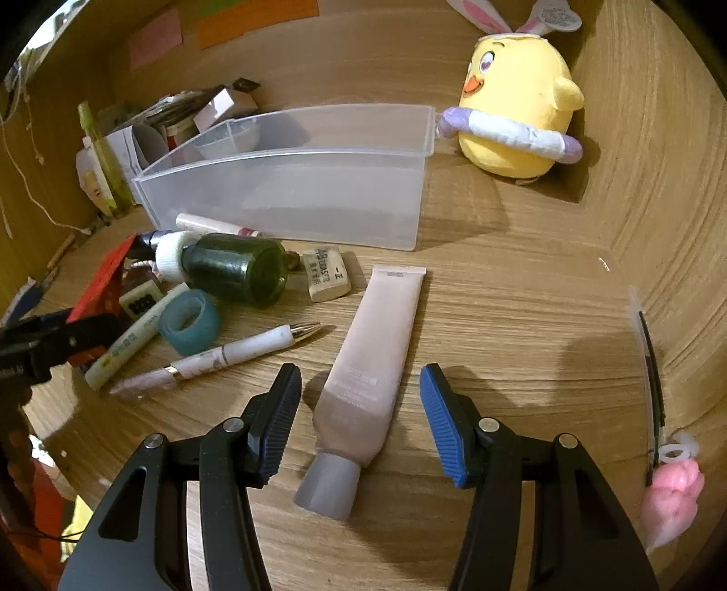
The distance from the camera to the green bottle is 14.1 centimeters.
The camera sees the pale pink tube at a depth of 12.4 centimeters.
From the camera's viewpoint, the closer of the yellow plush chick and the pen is the pen.
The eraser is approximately 2.4 centimeters in width.
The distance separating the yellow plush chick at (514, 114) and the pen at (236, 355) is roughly 28.3 centimeters.
